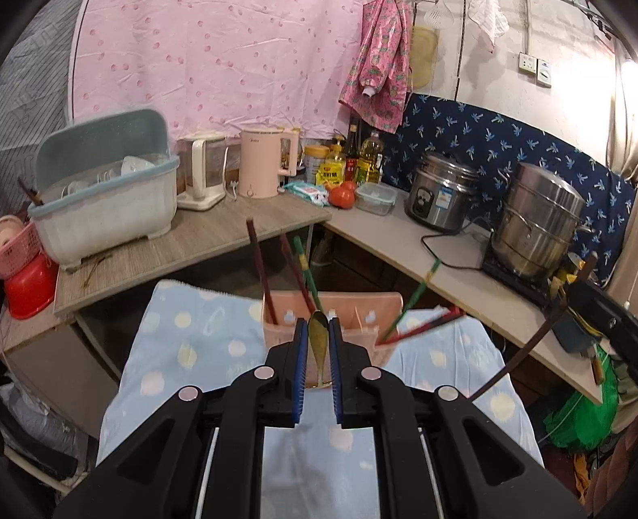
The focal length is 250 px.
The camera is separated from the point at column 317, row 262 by 100.7 cm.
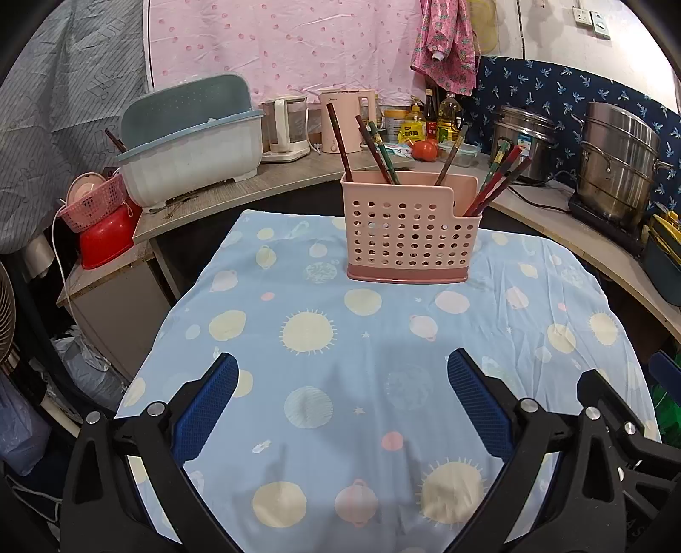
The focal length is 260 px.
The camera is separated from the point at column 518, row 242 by 41.4 cm.
